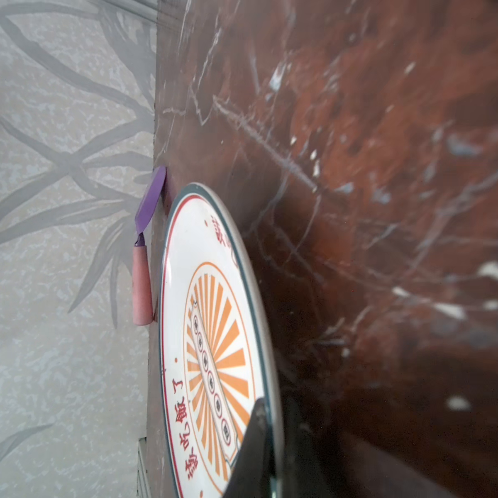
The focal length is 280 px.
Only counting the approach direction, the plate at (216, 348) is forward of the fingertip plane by 4.9 centimeters.
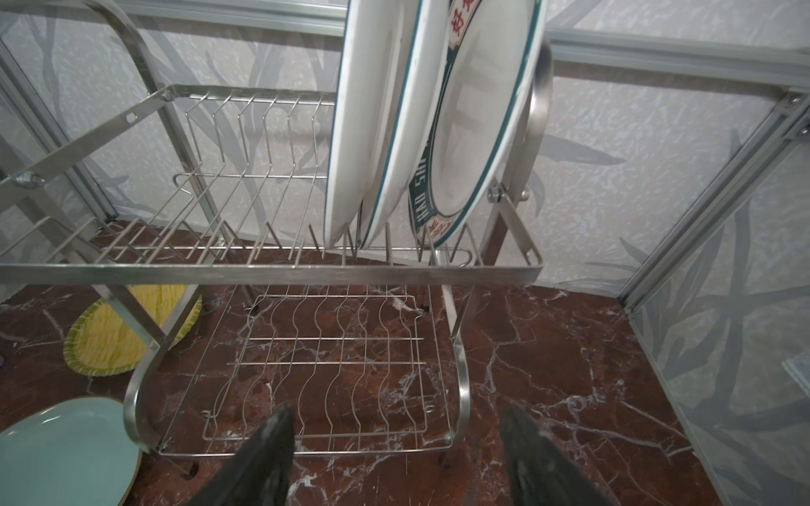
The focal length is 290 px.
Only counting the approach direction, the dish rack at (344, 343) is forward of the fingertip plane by 30.1 centimeters.
